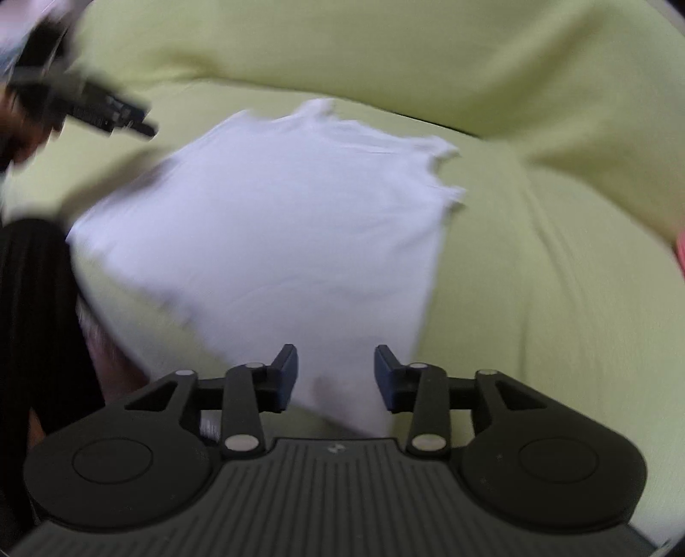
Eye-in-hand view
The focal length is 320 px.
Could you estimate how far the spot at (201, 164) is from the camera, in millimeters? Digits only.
317
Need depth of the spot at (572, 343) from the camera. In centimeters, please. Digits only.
21.8
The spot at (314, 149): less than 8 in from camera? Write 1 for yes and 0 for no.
0
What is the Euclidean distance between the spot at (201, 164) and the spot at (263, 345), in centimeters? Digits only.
24.1
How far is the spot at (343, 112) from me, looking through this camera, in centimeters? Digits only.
50.3
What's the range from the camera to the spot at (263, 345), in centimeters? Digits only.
18.6
